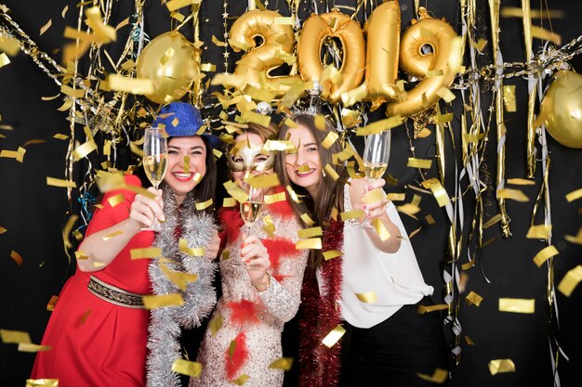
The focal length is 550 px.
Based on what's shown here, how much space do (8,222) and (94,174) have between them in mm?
547

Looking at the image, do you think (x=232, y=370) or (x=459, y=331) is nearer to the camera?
(x=232, y=370)

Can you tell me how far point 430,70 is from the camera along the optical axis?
2406mm

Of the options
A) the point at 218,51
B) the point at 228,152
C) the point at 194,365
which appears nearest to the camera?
the point at 194,365

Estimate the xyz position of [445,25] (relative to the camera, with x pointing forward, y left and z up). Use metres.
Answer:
(2.42, -0.68, 0.74)

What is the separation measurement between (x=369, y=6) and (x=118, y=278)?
182cm

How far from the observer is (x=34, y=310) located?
2404 mm

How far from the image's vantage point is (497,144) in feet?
8.44

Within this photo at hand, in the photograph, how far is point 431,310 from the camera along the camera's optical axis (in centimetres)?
205

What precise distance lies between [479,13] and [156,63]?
5.05 feet

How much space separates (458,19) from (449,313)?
1428 millimetres

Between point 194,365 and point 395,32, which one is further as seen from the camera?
point 395,32

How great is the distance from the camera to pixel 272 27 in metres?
2.52

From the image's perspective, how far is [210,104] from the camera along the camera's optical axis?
280 centimetres

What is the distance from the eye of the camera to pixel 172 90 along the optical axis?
2422 mm

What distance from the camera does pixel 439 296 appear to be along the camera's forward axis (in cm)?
269

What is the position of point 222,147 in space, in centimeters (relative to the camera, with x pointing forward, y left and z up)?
(243, 30, 21)

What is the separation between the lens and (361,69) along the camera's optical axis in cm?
248

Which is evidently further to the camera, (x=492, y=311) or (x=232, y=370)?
(x=492, y=311)

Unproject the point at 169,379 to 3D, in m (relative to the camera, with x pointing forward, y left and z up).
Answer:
(1.87, 0.41, -0.63)

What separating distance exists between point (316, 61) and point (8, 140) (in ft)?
4.40

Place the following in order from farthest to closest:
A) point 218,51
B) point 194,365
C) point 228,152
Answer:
point 218,51
point 228,152
point 194,365

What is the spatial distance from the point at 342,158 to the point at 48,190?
138 cm
